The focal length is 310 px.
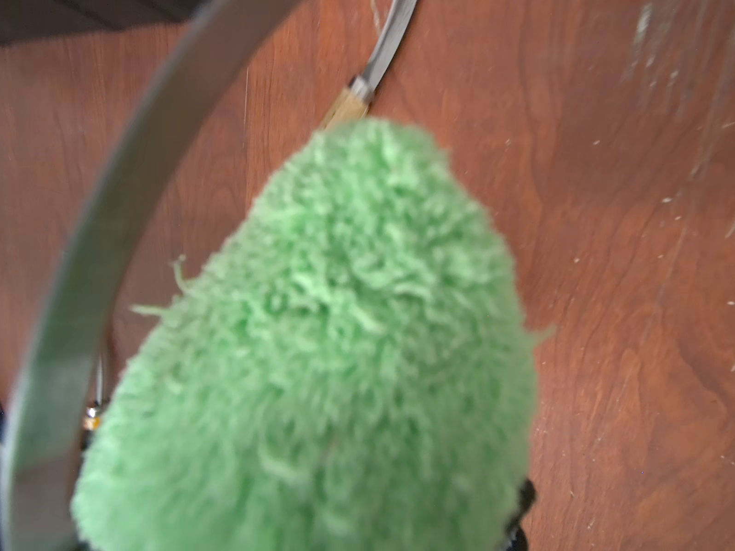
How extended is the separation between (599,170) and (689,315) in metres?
0.083

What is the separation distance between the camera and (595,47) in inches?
6.17

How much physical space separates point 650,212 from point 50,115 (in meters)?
0.522

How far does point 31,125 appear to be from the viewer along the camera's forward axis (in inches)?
13.31

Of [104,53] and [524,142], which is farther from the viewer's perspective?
[104,53]

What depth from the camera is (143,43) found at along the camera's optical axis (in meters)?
0.266

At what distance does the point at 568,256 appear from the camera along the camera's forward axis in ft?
0.567

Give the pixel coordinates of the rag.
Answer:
[328, 333]

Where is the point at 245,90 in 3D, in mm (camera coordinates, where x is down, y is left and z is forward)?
(-132, 93, 235)

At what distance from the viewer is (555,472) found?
18.9 cm

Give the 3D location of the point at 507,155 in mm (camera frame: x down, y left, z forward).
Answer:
(-65, -81, 177)

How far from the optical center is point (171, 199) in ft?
0.906

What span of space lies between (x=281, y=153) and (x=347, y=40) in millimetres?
84

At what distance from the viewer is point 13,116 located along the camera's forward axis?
1.145 ft

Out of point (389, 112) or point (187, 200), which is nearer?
point (389, 112)

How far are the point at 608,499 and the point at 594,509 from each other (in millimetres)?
10

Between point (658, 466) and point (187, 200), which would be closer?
point (658, 466)

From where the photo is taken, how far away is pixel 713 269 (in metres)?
0.152
